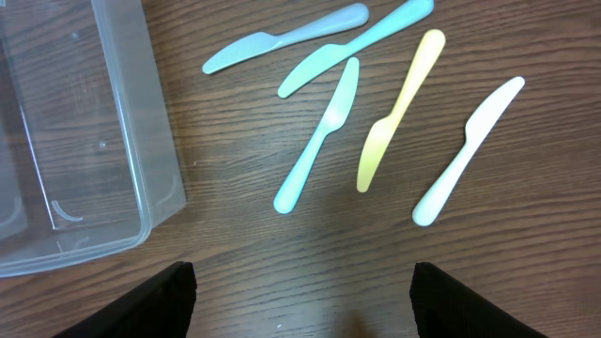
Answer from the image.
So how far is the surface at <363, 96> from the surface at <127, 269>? It comes to 32.2cm.
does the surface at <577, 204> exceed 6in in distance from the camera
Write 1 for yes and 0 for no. 1
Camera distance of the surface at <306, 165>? 31.3cm from the camera.
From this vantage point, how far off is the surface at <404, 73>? About 30.3cm from the camera.
